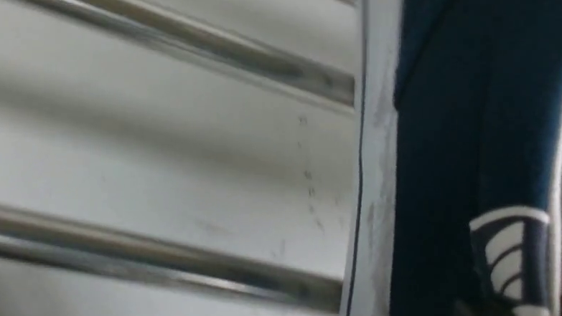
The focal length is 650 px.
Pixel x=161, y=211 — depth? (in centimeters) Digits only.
23.0
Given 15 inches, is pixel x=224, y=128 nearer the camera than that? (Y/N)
Y
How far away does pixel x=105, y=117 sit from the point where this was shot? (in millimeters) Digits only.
230
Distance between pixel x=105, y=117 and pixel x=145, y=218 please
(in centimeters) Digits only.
3.9
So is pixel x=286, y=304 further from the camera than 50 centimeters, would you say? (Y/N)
N
